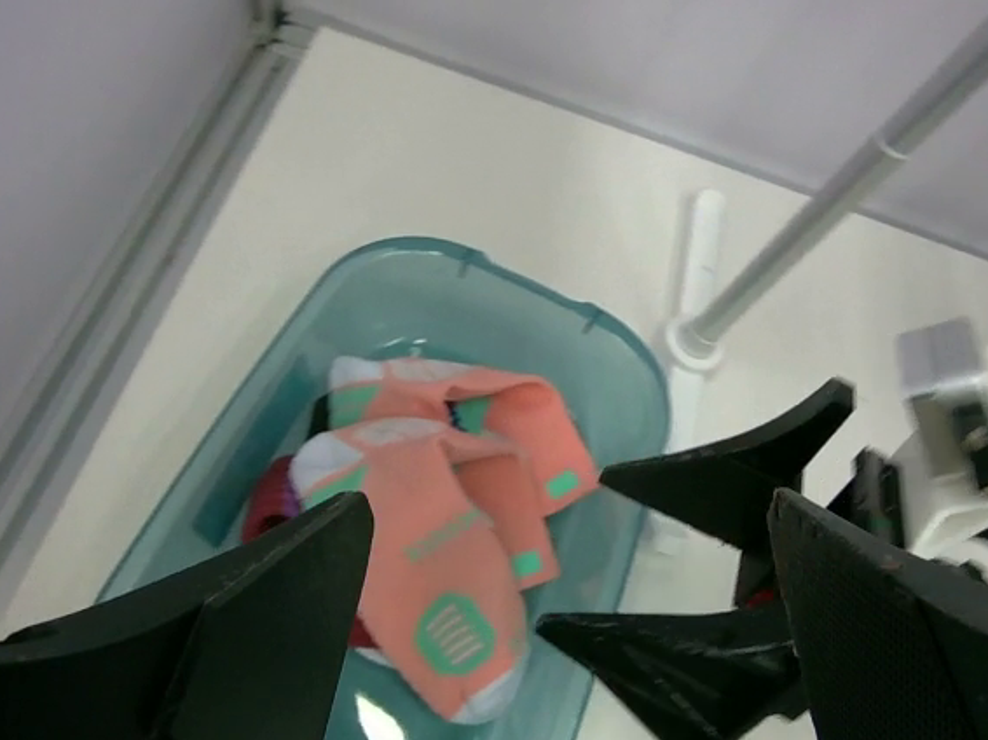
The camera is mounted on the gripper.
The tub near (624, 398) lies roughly 12.8 inches from the fingertips.
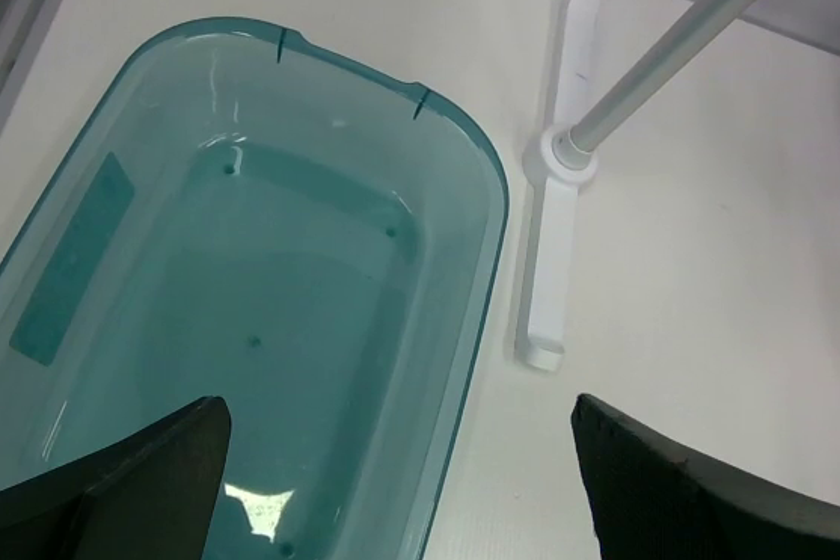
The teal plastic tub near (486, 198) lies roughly 10.4 inches from the fingertips.
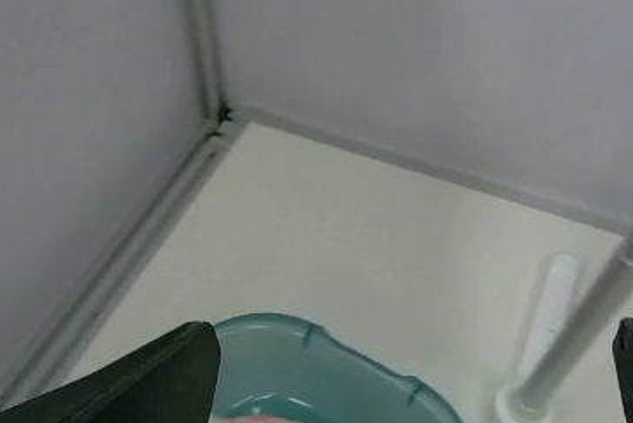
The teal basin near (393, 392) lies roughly 15.6 inches from the fingertips.
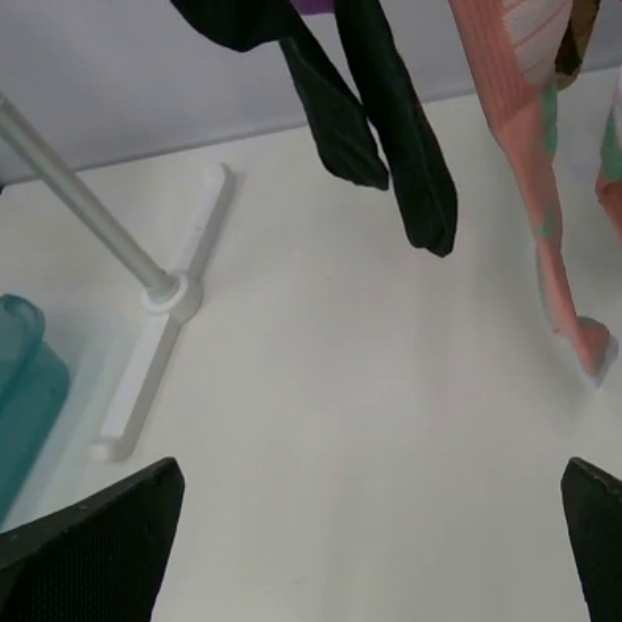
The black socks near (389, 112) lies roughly 7.1 inches from the fingertips.
